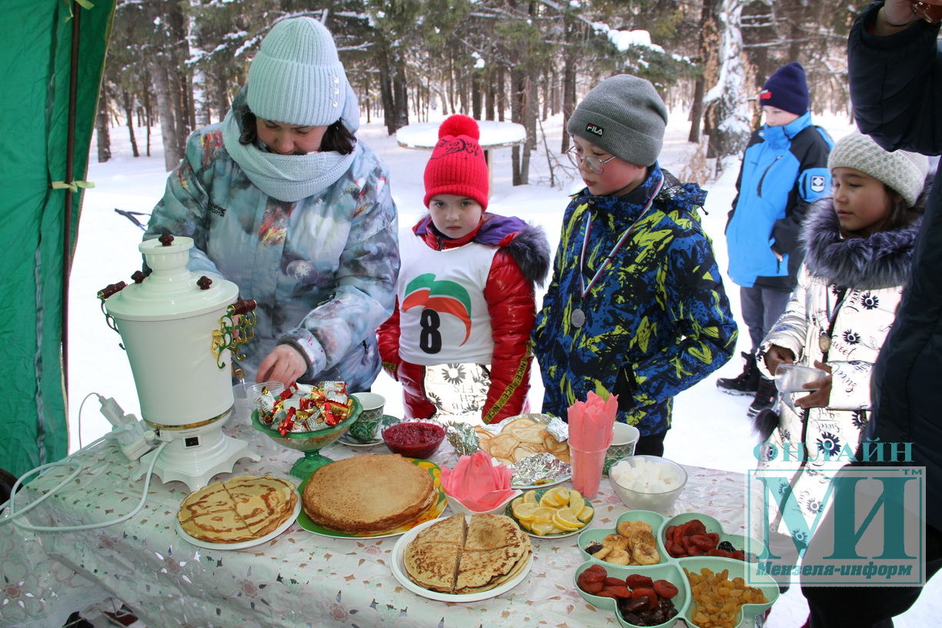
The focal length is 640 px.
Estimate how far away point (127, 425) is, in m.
1.74
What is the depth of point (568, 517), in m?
1.38
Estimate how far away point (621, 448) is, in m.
1.60
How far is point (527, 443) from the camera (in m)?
1.73
